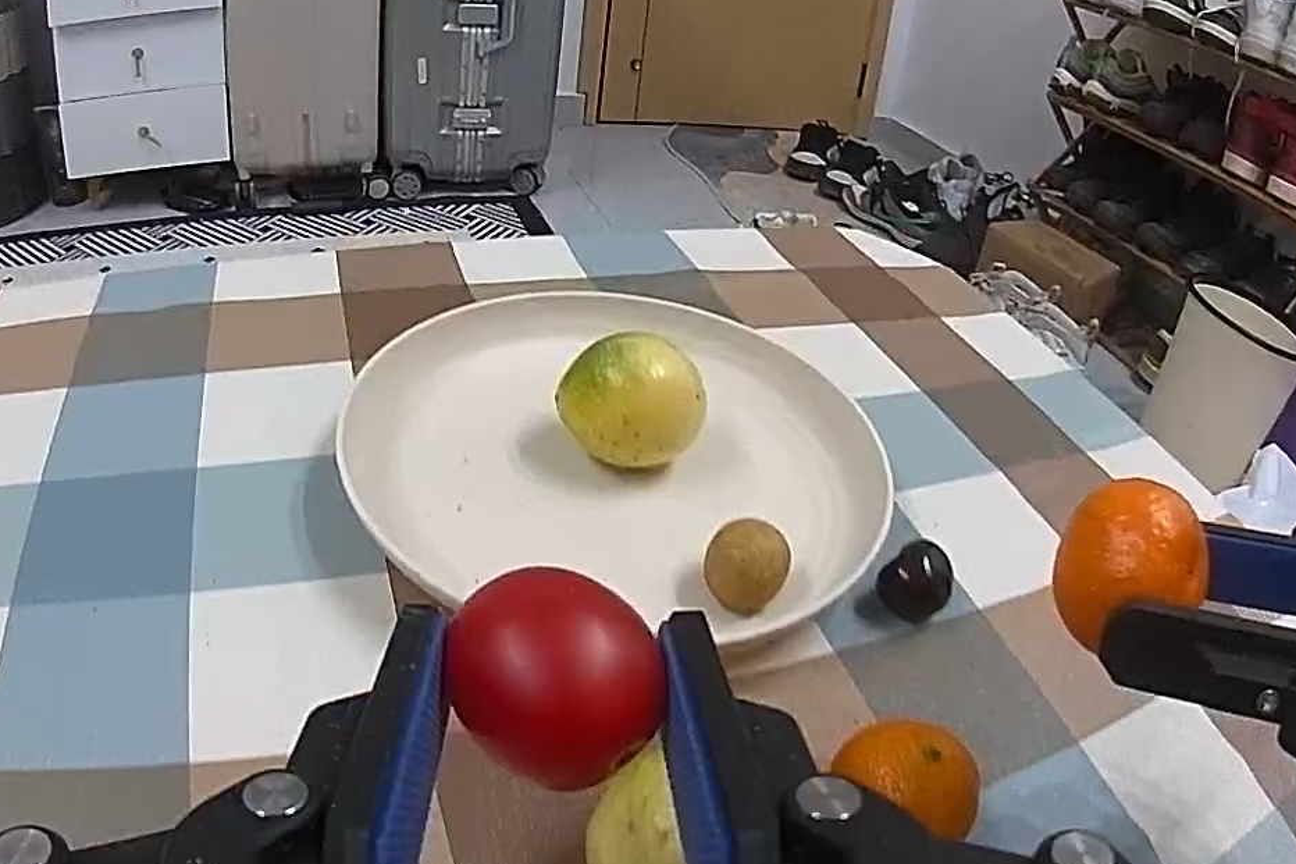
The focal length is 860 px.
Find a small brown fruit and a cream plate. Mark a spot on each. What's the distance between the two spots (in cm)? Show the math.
Small brown fruit: at (747, 565), depth: about 25.4 cm
Cream plate: at (438, 444), depth: about 32.3 cm
Offset across the image: about 10.8 cm
Depth offset = 32.3 - 25.4 = 6.9 cm
Straight-line distance = sqrt(offset across the image^2 + depth offset^2) = sqrt(10.8^2 + 6.9^2) = 12.8 cm
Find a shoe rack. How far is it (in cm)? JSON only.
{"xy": [1217, 13], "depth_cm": 104.6}
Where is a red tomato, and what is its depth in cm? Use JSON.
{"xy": [556, 694], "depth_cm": 10.6}
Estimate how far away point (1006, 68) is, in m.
2.008
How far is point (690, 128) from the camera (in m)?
2.370
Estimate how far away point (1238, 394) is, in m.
0.988
